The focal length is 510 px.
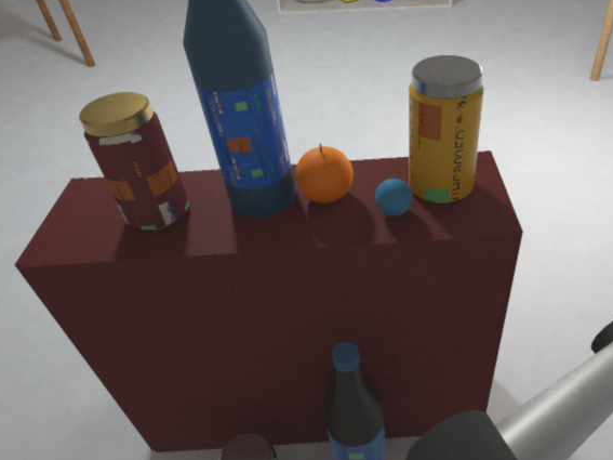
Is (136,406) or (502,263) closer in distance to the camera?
(502,263)

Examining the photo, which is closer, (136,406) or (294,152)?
(136,406)

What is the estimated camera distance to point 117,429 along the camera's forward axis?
886 mm

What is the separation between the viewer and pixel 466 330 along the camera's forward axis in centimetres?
60.8

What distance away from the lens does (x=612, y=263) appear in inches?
38.96

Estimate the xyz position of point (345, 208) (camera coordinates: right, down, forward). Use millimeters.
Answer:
(44, -24, 568)

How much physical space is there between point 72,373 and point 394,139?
0.962 meters

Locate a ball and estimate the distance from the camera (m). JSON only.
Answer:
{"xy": [394, 197], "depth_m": 0.520}

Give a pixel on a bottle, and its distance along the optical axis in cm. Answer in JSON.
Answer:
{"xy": [355, 423], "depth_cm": 61.6}

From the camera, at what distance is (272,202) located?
56.6 centimetres

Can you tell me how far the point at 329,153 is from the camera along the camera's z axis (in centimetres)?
54.9

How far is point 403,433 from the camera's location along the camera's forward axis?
0.785 metres

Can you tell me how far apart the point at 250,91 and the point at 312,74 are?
1396 mm

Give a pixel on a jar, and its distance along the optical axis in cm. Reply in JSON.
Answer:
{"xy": [135, 159], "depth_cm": 51.9}

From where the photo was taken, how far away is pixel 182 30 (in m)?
2.260

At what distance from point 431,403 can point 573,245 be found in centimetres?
55.1

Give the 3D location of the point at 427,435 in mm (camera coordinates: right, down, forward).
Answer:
(75, 127, 309)

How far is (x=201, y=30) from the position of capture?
45.1 centimetres

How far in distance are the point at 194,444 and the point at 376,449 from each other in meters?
0.310

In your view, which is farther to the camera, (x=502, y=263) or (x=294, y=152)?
(x=294, y=152)
